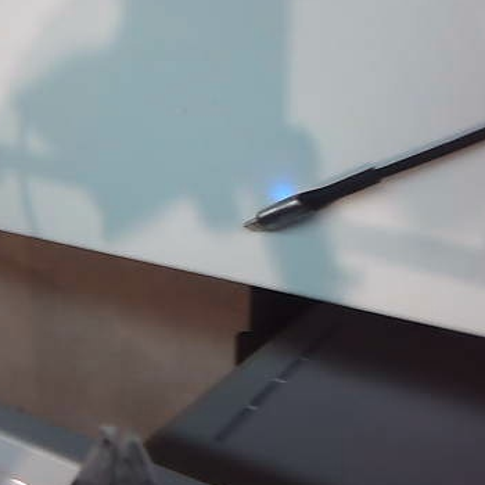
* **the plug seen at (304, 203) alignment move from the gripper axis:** 52 mm to the right, 32 mm down
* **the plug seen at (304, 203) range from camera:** 218 mm
